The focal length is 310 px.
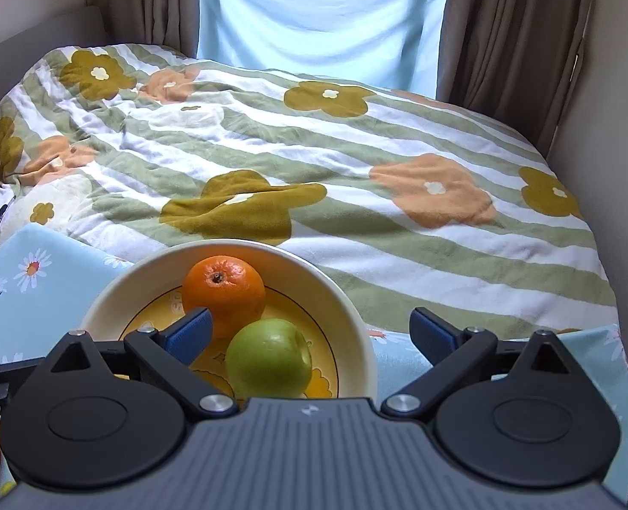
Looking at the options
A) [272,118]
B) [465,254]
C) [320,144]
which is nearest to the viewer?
[465,254]

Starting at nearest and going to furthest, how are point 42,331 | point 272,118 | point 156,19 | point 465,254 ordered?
1. point 42,331
2. point 465,254
3. point 272,118
4. point 156,19

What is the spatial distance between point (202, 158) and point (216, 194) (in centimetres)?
14.6

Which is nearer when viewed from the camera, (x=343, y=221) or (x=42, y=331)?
(x=42, y=331)

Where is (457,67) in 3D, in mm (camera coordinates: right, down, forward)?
(579, -735, 1012)

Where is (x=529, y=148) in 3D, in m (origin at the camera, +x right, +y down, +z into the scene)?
(0.757, -0.357, 0.879)

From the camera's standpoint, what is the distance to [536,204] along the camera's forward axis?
0.643m

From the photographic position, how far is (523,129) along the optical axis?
1.021m

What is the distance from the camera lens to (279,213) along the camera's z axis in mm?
538

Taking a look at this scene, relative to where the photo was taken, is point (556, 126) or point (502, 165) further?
point (556, 126)

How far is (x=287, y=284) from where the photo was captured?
0.232m

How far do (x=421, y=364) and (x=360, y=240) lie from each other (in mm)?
338

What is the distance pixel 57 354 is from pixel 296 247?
451 mm

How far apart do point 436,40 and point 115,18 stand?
4.904ft

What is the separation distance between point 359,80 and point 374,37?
21.1 centimetres

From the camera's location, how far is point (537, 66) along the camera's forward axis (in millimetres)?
833

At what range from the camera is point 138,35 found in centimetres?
105.0

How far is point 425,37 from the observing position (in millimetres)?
1044

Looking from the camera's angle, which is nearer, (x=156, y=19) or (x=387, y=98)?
(x=387, y=98)

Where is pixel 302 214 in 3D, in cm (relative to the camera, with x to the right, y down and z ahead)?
(-2.0, -6.9, 54.1)

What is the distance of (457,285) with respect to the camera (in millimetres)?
486

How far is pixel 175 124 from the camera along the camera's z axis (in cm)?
77.3

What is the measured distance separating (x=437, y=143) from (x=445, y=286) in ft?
1.545
